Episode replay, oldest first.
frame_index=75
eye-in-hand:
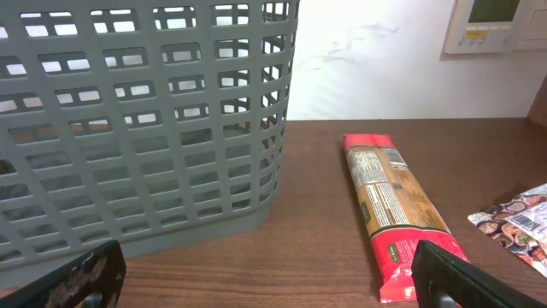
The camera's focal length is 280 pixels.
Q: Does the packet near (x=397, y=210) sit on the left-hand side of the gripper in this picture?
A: nope
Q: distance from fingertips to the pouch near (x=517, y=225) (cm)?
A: 34.9 cm
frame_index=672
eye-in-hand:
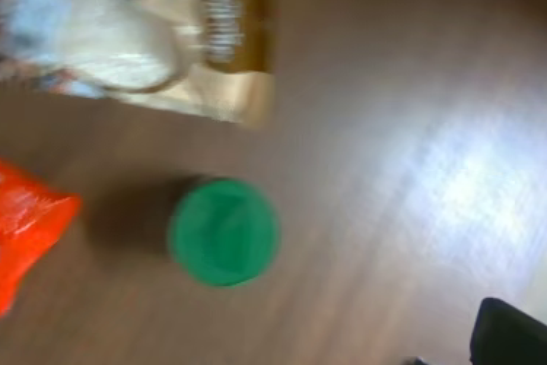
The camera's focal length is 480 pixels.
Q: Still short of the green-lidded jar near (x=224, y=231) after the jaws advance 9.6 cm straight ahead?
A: yep
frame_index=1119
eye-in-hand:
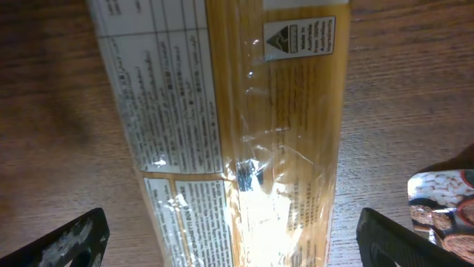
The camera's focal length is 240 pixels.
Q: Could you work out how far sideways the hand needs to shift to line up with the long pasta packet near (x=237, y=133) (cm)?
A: right 0.1 cm
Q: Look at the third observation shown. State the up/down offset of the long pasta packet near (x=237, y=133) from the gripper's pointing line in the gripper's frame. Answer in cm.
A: up 3.6 cm
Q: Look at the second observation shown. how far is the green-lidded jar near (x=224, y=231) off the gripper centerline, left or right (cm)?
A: left 0.5 cm
